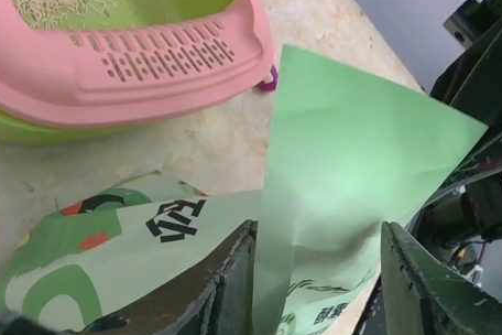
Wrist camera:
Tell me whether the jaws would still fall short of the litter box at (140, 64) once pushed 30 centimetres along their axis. Nope.
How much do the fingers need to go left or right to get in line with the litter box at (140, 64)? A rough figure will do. Left 5 inches.
